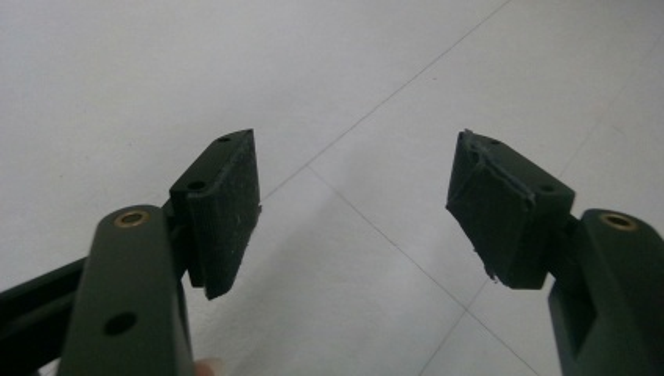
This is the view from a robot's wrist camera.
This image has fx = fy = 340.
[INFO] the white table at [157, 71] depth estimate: 18.0 cm
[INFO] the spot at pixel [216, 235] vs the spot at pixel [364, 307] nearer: The spot at pixel [216, 235]
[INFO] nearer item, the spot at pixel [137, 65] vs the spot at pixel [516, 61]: The spot at pixel [137, 65]
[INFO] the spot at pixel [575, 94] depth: 20.0 cm
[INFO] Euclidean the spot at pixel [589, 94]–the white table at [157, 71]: 24.8 cm
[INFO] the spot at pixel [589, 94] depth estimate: 20.1 cm
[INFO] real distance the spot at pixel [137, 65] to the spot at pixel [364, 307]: 17.0 cm
